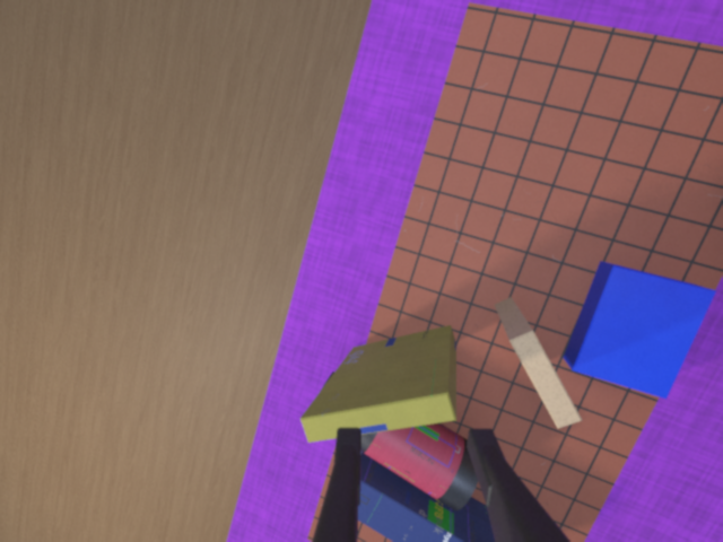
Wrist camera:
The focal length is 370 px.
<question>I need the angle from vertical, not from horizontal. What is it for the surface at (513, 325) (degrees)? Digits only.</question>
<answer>0</answer>
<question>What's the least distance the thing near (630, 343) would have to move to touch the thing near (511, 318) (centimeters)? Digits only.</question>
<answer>1.1</answer>
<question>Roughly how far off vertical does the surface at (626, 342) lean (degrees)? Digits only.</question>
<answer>90</answer>
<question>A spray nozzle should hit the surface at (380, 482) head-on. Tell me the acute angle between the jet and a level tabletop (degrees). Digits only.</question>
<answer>0</answer>
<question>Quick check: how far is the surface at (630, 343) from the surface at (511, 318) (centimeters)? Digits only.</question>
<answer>7.9</answer>
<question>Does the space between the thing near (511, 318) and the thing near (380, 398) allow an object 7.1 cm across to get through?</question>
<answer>nope</answer>
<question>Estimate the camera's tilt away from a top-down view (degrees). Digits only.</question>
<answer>17</answer>
